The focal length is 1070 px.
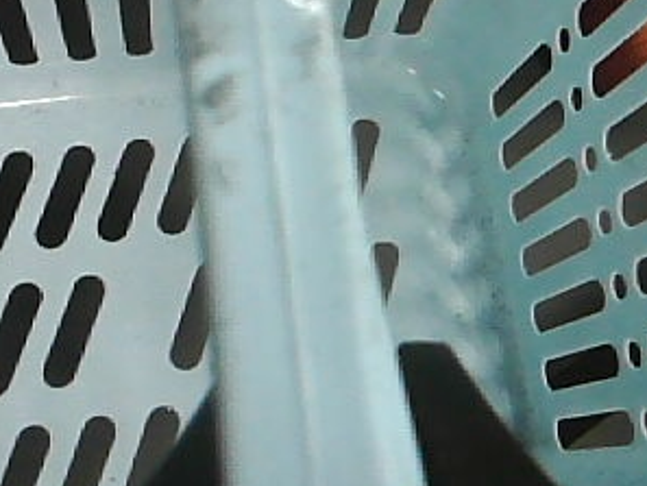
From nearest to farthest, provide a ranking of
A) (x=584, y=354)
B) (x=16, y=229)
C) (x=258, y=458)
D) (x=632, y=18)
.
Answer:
(x=258, y=458)
(x=632, y=18)
(x=584, y=354)
(x=16, y=229)

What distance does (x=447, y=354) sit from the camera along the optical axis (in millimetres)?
114

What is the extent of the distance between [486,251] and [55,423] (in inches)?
5.45

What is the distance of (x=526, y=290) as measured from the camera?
32.1 centimetres

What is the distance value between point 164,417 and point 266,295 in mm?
240

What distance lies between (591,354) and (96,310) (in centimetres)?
14.4

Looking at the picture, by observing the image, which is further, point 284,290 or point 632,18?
point 632,18

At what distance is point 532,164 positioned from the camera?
0.310 metres

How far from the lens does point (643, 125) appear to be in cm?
26.3

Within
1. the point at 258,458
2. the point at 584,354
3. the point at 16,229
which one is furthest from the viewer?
the point at 16,229

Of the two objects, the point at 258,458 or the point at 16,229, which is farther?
the point at 16,229

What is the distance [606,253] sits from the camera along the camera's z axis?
27.8cm

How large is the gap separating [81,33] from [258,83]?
225 millimetres

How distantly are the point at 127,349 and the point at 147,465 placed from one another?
0.034m

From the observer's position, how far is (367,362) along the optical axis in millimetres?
84

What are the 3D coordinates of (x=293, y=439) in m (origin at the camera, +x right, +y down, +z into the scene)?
(-0.002, 0.014, 0.079)

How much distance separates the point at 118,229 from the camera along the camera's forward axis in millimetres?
329

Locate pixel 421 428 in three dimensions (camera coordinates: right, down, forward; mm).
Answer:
(8, 16, 95)

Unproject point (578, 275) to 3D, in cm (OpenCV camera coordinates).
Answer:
(6.9, 0.9, 29.4)

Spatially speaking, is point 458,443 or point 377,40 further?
point 377,40

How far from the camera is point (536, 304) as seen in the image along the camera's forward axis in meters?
0.318

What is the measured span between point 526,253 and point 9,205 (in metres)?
0.156

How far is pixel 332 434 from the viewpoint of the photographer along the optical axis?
0.081 m
